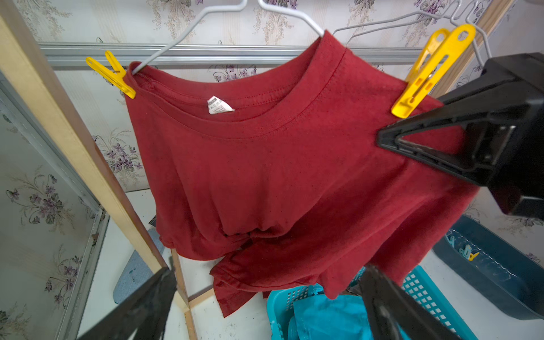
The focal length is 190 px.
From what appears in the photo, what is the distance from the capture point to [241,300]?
1.316 feet

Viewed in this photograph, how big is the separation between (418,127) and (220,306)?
1.474ft

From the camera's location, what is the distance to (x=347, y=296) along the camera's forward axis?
1.139 feet

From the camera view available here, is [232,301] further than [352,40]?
No

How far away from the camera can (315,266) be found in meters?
0.262

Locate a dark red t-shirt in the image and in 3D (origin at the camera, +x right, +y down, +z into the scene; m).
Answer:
(279, 176), at (0.013, 0.010, 0.228)

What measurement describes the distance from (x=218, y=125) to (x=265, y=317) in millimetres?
418

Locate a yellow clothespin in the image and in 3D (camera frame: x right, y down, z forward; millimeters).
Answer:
[114, 74], at (-138, -78, 170)

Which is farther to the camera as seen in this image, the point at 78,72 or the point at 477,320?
the point at 477,320

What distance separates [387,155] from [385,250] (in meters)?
0.142

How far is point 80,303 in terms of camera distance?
41.7cm

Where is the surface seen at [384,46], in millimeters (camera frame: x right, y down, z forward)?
(343, -339, 567)

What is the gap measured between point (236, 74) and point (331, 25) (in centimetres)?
26.8

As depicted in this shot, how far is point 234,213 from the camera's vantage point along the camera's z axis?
286 millimetres

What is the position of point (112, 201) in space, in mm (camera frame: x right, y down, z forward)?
(-128, 26, 156)

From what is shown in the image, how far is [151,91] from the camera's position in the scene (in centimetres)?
18.6

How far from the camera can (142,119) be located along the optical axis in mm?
197

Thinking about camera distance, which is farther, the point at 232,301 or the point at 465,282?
the point at 465,282

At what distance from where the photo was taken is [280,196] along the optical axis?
0.803ft
